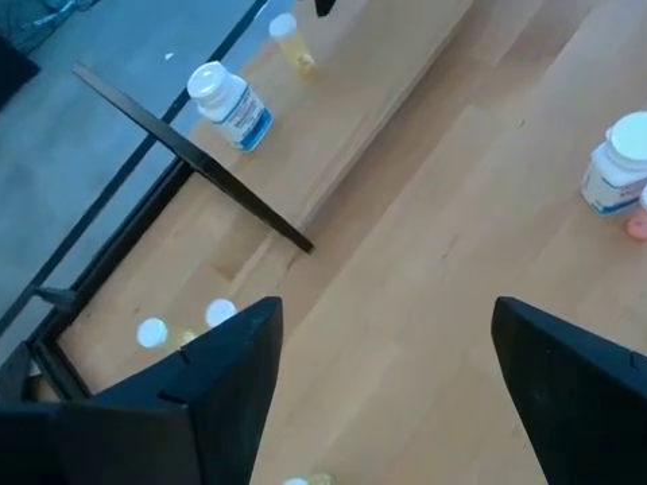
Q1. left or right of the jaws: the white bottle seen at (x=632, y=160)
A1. The answer is right.

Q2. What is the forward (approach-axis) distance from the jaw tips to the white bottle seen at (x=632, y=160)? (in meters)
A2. 0.205 meters more.

